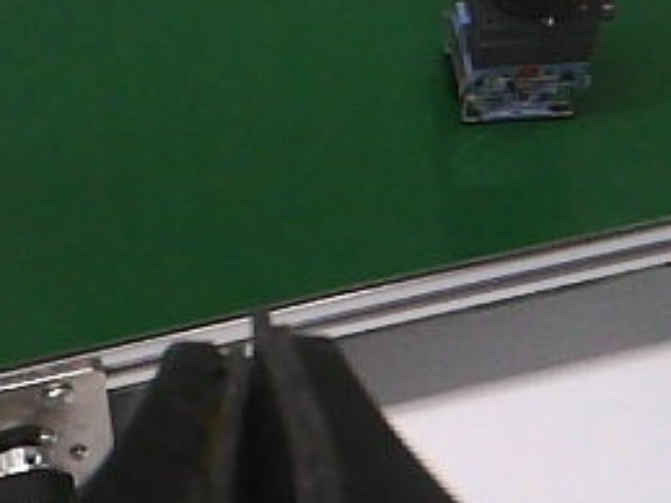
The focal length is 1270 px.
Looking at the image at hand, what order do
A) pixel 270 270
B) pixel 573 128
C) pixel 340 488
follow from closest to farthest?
pixel 340 488
pixel 270 270
pixel 573 128

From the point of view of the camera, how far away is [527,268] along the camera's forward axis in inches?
13.44

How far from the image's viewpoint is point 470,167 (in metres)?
0.352

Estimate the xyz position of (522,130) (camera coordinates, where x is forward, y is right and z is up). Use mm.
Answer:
(360, 52, 34)

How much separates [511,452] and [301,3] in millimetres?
147

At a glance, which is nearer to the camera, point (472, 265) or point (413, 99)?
point (472, 265)

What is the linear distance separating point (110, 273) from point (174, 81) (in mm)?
67

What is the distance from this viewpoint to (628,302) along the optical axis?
41.1cm

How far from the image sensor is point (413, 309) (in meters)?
0.342

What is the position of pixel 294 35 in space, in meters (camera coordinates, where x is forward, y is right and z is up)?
(0.376, -0.012, 0.065)

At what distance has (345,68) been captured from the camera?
0.370 m

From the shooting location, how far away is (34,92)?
0.360 m

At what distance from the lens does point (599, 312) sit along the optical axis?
0.408 m

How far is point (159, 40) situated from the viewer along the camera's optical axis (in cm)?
37.3

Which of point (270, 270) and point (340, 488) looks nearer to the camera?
point (340, 488)

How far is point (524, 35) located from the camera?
1.080ft

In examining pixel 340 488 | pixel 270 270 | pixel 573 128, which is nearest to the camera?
pixel 340 488

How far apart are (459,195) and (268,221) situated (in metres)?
0.052

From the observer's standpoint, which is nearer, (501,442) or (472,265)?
(472,265)

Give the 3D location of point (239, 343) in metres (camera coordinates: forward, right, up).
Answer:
(0.312, -0.023, -0.022)

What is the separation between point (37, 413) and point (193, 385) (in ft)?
0.731

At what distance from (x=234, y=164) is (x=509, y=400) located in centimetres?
11.2
